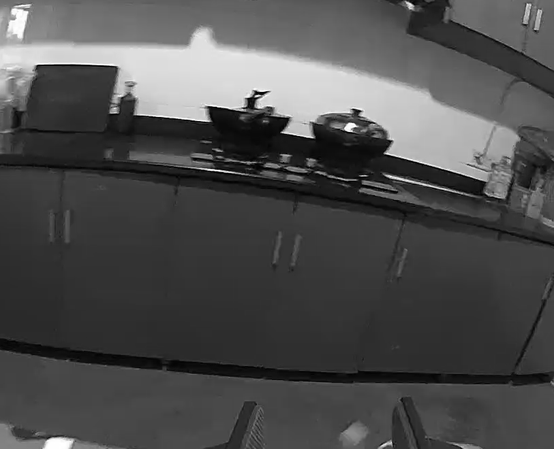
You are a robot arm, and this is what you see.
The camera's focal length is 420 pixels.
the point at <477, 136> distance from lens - 192 cm
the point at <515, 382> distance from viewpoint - 175 cm
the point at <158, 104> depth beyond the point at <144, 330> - 33 cm
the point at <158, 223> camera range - 130 cm
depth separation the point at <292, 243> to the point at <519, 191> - 46 cm
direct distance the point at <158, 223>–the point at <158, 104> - 69 cm
